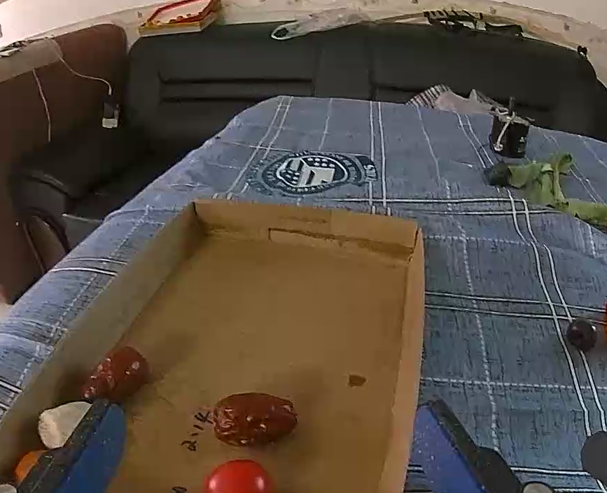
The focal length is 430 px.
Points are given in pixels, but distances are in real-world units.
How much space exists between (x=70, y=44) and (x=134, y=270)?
1579 millimetres

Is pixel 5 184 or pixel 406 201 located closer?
pixel 406 201

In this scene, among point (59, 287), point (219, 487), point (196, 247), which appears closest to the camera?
point (219, 487)

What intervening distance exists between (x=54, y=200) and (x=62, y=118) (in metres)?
0.394

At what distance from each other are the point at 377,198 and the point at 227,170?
7.37 inches

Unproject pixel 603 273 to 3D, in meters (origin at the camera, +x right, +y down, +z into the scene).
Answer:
(0.283, 0.018, 0.334)

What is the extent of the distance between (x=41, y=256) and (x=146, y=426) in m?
1.492

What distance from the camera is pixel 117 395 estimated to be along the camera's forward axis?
224 mm

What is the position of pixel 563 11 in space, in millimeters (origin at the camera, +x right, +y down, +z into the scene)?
(978, -894, 1213)

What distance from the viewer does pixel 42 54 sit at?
1.265m

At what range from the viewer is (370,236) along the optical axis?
1.159 feet

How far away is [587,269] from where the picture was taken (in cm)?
33.9

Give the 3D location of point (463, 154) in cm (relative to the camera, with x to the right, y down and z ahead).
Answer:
(22.5, -13.1, 56.6)

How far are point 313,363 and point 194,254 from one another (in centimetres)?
15.6

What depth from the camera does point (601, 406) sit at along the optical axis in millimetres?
225

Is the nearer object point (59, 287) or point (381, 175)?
point (59, 287)

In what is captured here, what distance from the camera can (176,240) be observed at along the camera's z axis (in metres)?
0.353

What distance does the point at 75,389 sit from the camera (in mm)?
231

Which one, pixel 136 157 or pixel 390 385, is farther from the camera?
pixel 136 157

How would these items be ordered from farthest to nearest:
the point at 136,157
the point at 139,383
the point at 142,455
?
the point at 136,157, the point at 139,383, the point at 142,455

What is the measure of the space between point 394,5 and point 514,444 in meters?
1.575

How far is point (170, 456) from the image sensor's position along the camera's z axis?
0.204m

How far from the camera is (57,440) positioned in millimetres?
183
